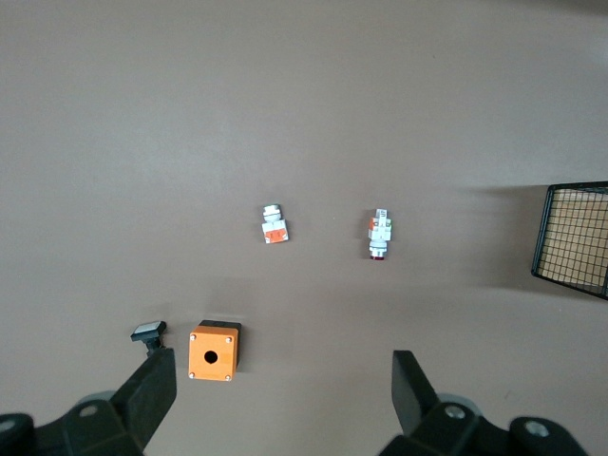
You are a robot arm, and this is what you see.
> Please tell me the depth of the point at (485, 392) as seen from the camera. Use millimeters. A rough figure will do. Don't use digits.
Six hundred fifty-four millimetres.
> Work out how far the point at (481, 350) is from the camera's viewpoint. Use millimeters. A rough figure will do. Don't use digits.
Six hundred forty-seven millimetres.
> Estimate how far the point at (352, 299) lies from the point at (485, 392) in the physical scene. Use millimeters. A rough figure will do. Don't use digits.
Two hundred ninety-five millimetres.
